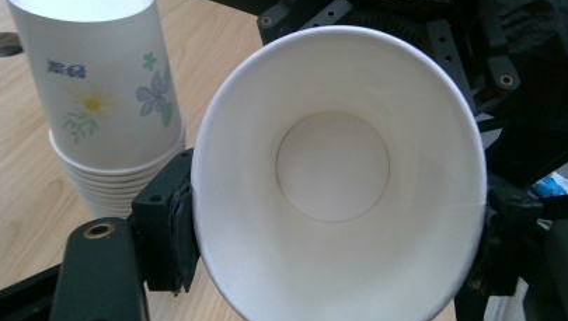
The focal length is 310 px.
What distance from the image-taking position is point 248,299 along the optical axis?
77 mm

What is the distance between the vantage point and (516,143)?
39.6 centimetres

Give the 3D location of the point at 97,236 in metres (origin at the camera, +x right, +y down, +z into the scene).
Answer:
(-0.038, 0.016, 0.062)

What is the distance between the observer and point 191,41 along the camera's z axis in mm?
418

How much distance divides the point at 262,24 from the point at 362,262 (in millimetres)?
122

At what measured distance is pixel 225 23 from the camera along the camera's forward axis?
0.47 m

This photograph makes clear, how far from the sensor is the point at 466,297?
10.83 inches

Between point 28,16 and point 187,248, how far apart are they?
0.11m

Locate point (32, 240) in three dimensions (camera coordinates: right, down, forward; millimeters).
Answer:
(-182, 58, 220)

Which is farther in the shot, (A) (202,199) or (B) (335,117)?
(B) (335,117)

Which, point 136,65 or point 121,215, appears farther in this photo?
point 121,215

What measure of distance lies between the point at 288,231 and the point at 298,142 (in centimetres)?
3.7

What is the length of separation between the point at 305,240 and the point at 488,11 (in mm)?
133

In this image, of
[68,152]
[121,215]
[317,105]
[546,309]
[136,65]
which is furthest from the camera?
[121,215]

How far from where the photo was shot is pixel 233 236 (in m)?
0.09

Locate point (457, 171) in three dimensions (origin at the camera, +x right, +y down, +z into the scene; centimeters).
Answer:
(4.4, 0.3, 7.7)

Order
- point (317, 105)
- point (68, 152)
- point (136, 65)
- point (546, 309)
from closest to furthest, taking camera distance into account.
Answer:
point (546, 309) → point (317, 105) → point (136, 65) → point (68, 152)

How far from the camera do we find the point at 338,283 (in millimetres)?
87

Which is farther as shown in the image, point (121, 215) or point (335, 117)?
point (121, 215)

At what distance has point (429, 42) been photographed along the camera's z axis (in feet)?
0.46

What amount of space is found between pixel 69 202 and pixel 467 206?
0.905ft

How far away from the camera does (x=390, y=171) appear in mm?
117

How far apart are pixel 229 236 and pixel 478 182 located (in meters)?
0.07
